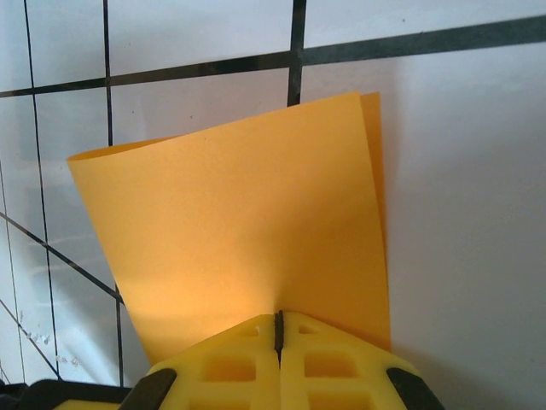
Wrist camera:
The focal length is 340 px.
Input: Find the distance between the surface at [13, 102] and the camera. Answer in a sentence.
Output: Relative to the camera, the surface at [13, 102] sits at a depth of 23.4 centimeters.
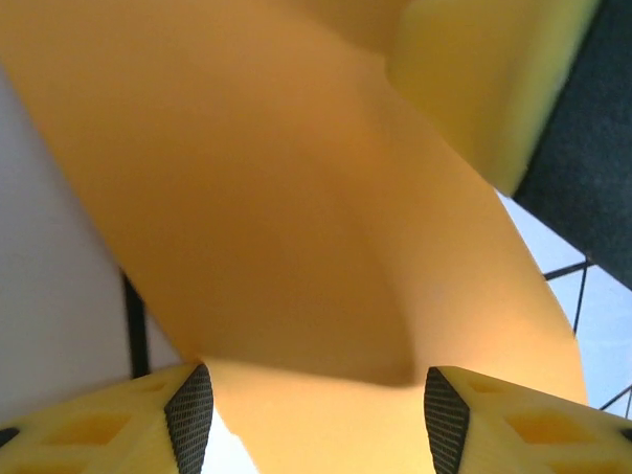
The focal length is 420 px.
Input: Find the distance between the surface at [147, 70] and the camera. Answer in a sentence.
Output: Relative to the camera, the surface at [147, 70] sits at a depth of 7.4 centimeters.
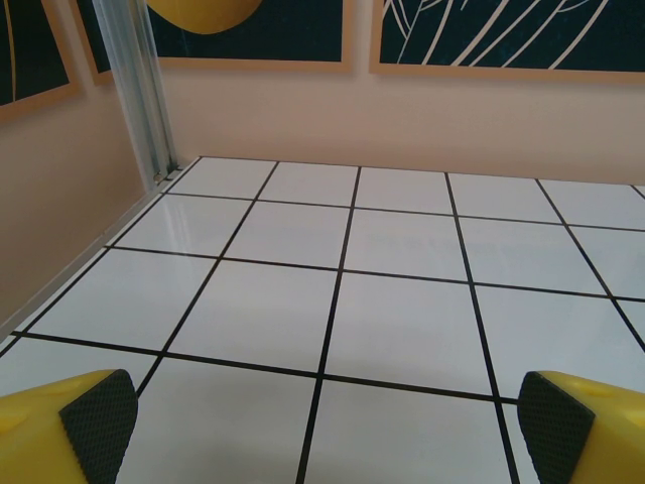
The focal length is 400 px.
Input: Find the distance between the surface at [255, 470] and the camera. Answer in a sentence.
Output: Relative to the camera, the surface at [255, 470] sits at a depth of 18.9 centimeters.
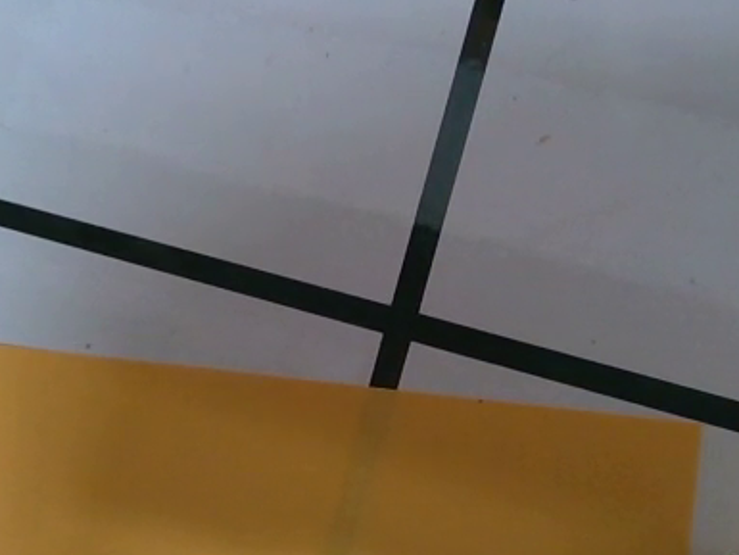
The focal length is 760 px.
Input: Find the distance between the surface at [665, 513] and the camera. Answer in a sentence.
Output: Relative to the camera, the surface at [665, 513] sits at a depth of 10.1 centimeters.
